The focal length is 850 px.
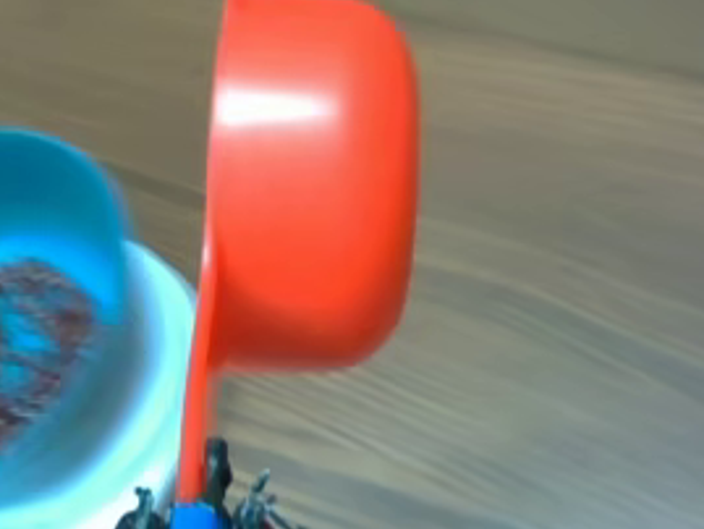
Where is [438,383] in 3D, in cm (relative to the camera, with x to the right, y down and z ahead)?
(3.6, 5.1, 37.8)

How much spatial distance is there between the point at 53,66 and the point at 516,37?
0.287 m

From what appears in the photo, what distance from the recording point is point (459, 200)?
17.00 inches

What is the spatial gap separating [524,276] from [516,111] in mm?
103

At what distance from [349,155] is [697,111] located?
0.378 meters

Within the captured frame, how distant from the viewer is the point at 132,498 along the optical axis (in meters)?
0.335

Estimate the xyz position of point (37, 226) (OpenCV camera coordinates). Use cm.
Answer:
(-14.5, -1.8, 37.6)

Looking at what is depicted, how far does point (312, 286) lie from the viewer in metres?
0.118

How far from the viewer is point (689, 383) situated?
367 millimetres

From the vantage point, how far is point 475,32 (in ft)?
1.629

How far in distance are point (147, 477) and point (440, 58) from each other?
285mm

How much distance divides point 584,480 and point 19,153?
0.267 meters

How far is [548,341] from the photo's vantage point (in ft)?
1.261

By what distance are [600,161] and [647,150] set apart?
0.074 ft

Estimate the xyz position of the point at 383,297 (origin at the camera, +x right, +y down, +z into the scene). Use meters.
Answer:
(0.004, 0.005, 0.122)

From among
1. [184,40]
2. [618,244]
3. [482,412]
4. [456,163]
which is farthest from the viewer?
[184,40]

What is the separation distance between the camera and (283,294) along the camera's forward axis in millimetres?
117

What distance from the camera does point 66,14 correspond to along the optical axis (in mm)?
559

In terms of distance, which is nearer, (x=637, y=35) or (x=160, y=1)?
(x=637, y=35)

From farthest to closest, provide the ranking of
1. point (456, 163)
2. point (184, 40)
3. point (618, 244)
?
1. point (184, 40)
2. point (456, 163)
3. point (618, 244)

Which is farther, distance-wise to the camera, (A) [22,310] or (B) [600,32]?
(B) [600,32]

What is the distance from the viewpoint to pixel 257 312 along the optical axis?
0.388ft

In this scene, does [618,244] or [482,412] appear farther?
[618,244]
